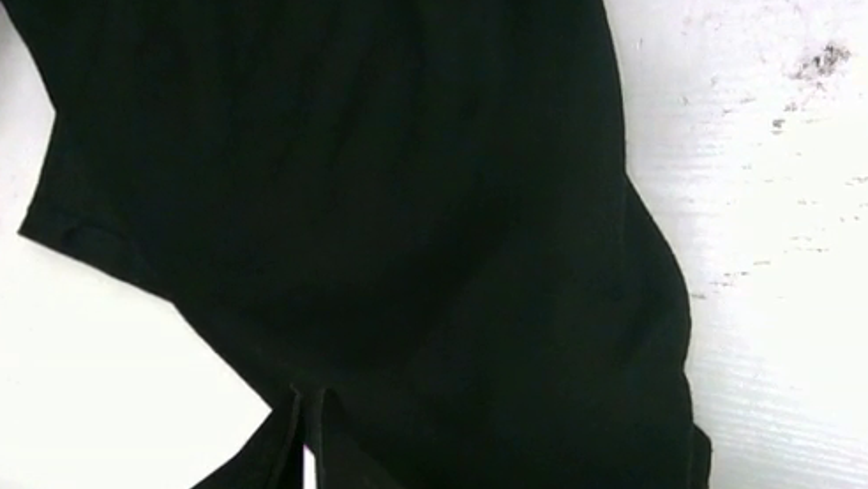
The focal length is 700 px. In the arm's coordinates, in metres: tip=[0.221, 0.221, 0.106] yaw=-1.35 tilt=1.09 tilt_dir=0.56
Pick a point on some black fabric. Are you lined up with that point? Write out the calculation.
Black fabric: at (339, 135)
Spot straight below the gripper: (466, 401)
Offset right in the picture ≈ -0.042 m
Offset up in the picture ≈ 0.096 m
Picture right, in the arm's axes = (cos(yaw), sin(yaw)) = (cos(-1.35), sin(-1.35)) = (0.219, -0.976)
Picture up, in the arm's axes = (-sin(yaw), cos(yaw)) = (0.976, 0.219)
Move = offset right × picture right + offset up × picture up = -0.042 × (0.219, -0.976) + 0.096 × (0.976, 0.219) = (0.084, 0.062) m
New position = tip + move = (0.221, 0.221) + (0.084, 0.062) = (0.305, 0.283) m
Distance to move = √(0.084² + 0.062²) = 0.104 m
Lined up (within 0.02 m)? 0.104 ≥ 0.02, so no
